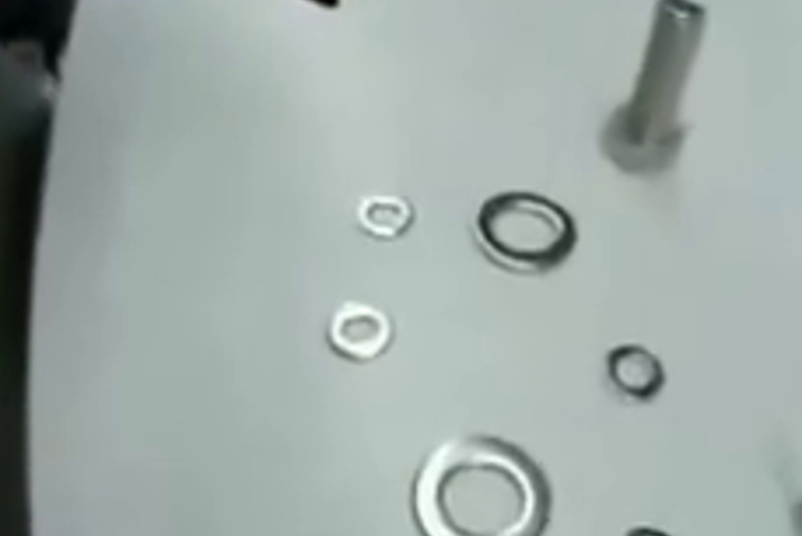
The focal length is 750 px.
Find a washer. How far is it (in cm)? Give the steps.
Position in the image: (453, 457)
Edge pixels: (415, 502), (548, 502)
Apparent size = 548 − 415 = 133 px
Real size ≈ 3.5 cm
Depth = focal length × real size ÷ apparent size = 750 × 3.5 ÷ 133 = 19.7 cm
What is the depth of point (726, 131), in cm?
30.0
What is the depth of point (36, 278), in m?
0.226
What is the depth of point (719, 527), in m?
0.190
